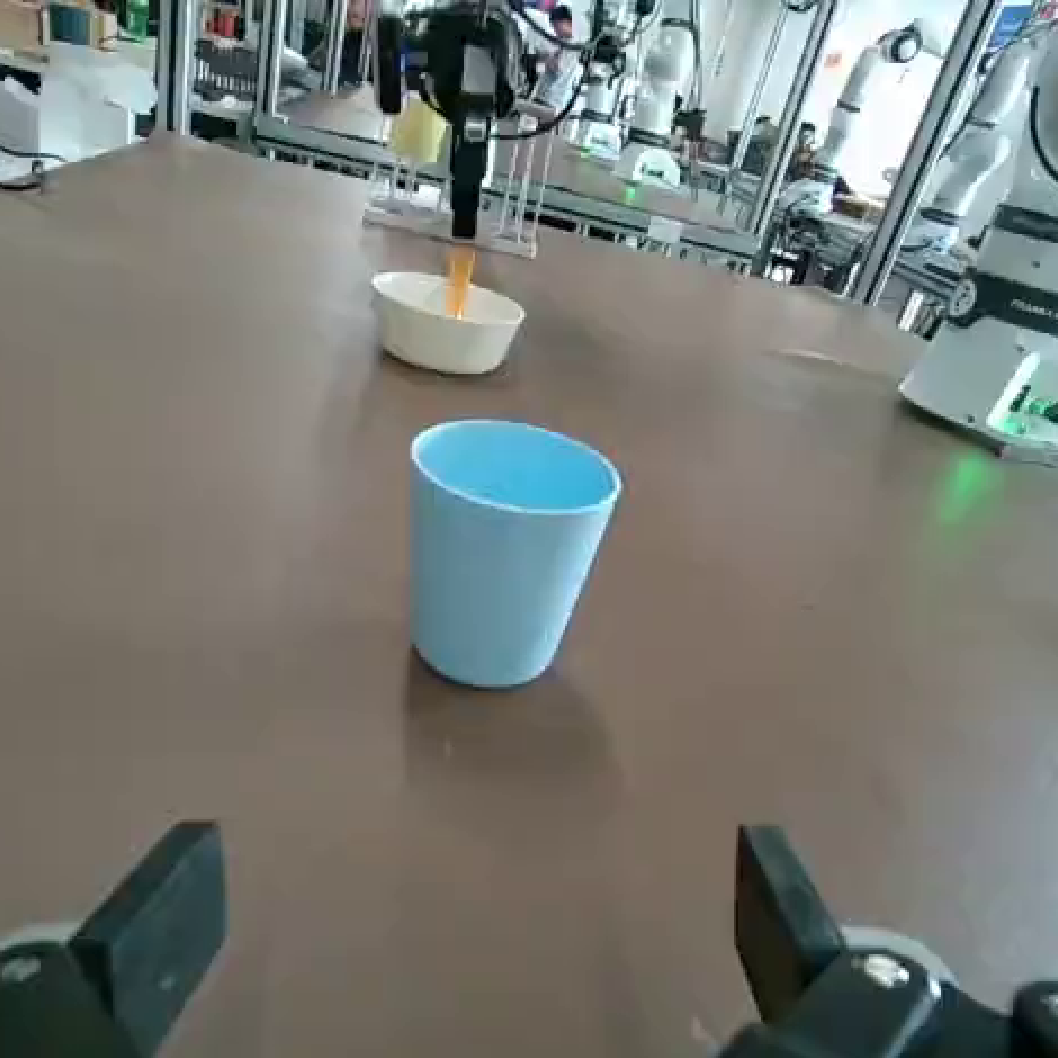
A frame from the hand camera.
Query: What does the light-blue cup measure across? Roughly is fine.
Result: 6cm
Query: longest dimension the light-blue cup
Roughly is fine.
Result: 10cm
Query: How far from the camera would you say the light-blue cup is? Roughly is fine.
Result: 30cm
